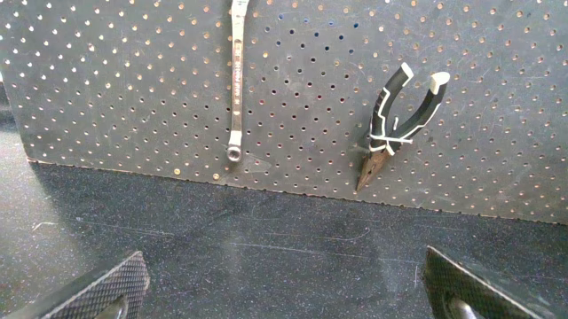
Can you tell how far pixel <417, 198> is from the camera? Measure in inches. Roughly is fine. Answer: 15 inches
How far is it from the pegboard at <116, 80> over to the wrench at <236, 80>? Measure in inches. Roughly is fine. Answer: 6 inches
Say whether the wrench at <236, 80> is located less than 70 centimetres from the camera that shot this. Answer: yes
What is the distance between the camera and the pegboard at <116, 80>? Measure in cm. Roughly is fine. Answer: 33 centimetres
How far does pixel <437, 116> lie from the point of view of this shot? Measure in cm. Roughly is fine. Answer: 33 centimetres
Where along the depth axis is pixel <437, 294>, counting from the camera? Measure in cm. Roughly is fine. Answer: 8 centimetres
